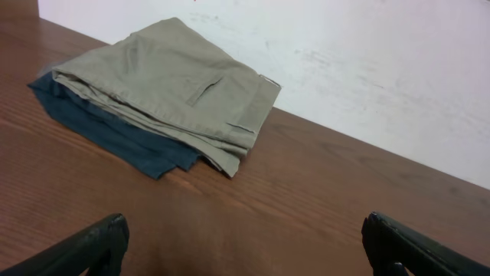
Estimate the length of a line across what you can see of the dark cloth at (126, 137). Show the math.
True size ≈ 22.4 cm
Opposite edges: (27, 85), (185, 169)
Size in the image = √((185 - 27)² + (169 - 85)²) = 179 px
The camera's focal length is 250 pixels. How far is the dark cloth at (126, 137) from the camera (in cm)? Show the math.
Distance from the camera = focal length × true size / size in the image = 250 × 22.4 / 179 = 31.3 cm
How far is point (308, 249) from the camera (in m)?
0.30
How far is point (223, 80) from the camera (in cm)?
44.0
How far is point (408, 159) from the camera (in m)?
0.62
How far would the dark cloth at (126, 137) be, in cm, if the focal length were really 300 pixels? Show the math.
Distance from the camera = focal length × true size / size in the image = 300 × 22.4 / 179 = 37.5 cm
